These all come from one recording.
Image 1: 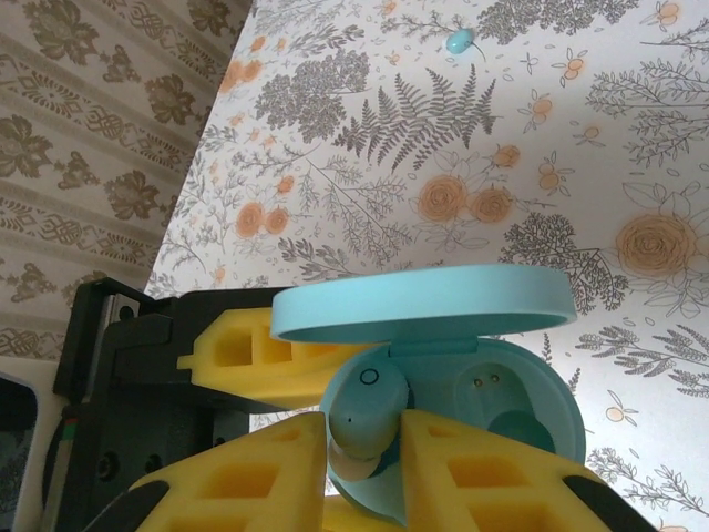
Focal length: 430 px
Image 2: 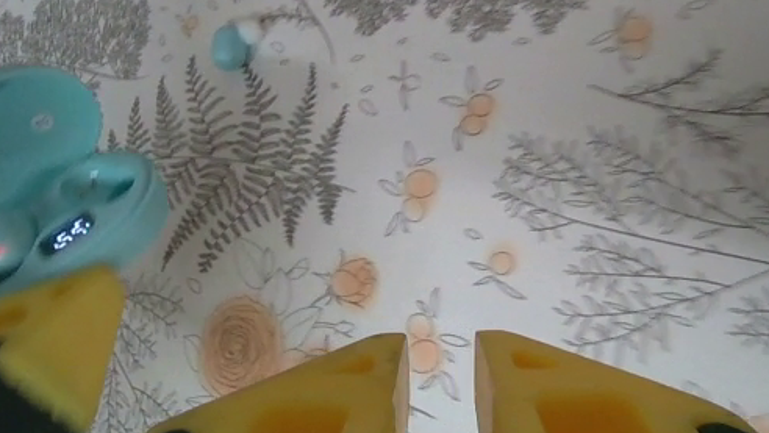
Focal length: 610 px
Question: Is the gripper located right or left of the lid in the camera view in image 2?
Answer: Right

